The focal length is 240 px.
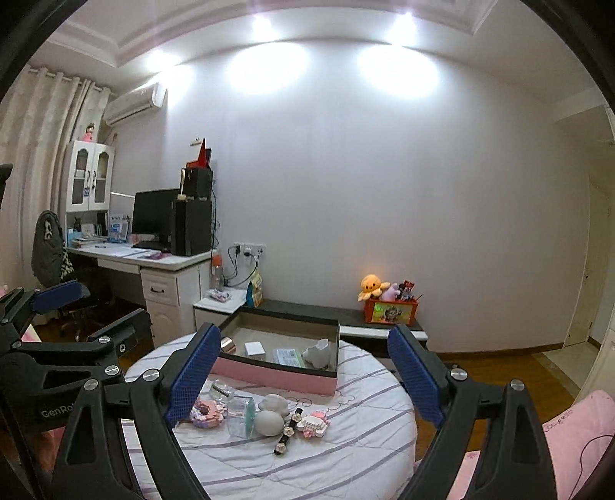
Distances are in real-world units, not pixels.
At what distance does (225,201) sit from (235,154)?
34.5 cm

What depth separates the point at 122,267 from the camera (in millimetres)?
1199

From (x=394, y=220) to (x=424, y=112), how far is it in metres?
0.86

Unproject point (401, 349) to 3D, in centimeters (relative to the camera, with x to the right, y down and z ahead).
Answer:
(4.4, 3.8, 9.5)

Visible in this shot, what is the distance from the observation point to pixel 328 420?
31.9 cm

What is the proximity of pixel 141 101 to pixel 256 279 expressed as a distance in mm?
1945

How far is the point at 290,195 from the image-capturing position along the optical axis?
150.8 centimetres

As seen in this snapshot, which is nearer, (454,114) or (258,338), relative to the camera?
(258,338)

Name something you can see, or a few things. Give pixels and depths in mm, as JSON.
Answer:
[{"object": "tray", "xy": [277, 375], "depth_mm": 388}, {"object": "strap", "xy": [288, 429], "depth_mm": 277}]

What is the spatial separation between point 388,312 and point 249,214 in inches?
43.36

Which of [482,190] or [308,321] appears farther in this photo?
[482,190]

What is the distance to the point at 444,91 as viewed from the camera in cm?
119.7

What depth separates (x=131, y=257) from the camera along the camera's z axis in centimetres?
121.3

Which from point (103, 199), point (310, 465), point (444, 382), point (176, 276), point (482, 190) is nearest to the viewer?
point (444, 382)

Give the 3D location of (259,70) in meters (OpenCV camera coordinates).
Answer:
(-0.338, -1.498, 1.370)

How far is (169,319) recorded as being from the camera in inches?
48.19

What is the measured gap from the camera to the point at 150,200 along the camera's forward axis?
1.51 m

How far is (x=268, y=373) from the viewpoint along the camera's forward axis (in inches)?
15.35
